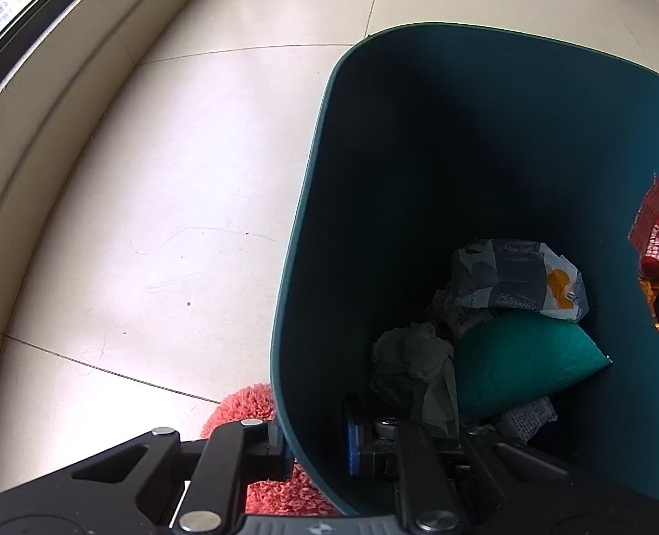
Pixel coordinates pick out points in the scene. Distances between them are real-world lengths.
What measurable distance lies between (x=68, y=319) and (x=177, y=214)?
0.681 ft

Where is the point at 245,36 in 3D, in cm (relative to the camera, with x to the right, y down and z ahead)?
(-15.1, -43.3, 66.4)

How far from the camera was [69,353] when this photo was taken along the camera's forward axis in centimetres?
44.5

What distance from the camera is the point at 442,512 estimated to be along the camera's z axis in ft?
0.194

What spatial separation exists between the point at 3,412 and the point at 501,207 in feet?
2.171

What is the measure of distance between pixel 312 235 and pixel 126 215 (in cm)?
47.2

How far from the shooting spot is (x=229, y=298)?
0.447 meters

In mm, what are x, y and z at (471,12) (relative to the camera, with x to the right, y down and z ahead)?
(269, -489, 629)

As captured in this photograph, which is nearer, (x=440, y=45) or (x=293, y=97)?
(x=440, y=45)

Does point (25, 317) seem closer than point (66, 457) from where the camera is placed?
No

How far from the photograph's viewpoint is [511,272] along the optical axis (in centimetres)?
31.8

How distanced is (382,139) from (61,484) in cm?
19.3

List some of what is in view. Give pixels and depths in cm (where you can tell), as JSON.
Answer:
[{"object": "green bag", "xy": [523, 362], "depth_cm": 29.8}, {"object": "dark teal bin", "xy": [431, 162], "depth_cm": 24.7}, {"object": "curved window ledge", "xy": [0, 215]}, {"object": "red fluffy slipper", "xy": [264, 486]}, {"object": "crumpled printed wrapper", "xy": [511, 281], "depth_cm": 31.5}]

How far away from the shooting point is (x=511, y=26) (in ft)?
1.972

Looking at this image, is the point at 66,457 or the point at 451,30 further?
the point at 66,457

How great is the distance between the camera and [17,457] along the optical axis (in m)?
0.391

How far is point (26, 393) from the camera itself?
1.407ft

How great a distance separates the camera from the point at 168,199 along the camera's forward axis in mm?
520
